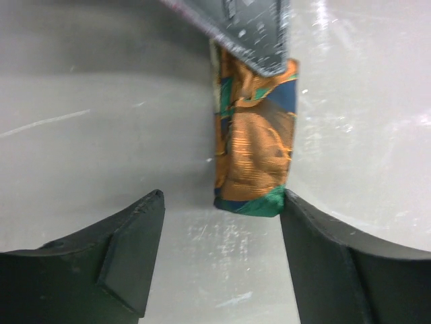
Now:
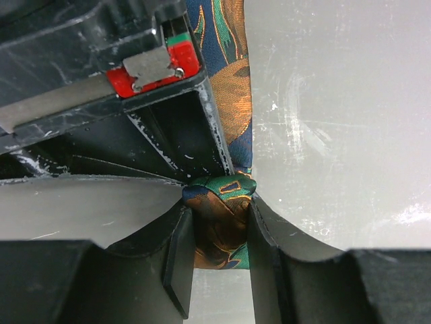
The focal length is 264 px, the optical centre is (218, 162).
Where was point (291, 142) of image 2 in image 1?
[318, 31]
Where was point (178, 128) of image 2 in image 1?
moved
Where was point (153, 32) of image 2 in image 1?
out of view
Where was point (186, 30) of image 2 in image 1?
moved
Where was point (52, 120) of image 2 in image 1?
out of view
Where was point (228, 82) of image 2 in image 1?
out of view
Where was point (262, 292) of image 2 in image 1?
on the gripper
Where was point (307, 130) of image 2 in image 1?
[333, 19]
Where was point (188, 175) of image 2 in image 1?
moved
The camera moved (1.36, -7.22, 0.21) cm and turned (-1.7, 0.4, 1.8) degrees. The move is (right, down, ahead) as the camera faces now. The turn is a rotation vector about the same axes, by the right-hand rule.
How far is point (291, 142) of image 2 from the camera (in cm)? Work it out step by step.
Same point in image 1: (318, 31)
Lens distortion: small
Without the rotation = (318, 31) rotated by (1.7, -0.4, -1.8) degrees = (313, 18)
Parallax in y = 18 - 142 = -124 px
Pixels from centre = 18 - 162 = -144 px
Depth = (focal length * move down - pixels from centre * move ahead) / parallax = (264 * (-7.22) - (-144) * 0.21) / (-124) = (-1906.08 - (-30.24)) / (-124) = -1875.84 / (-124) = 15.1 cm
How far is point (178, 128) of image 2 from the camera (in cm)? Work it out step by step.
Same point in image 1: it moved, so can't triangulate
Estimated depth ≈ 9.8 cm
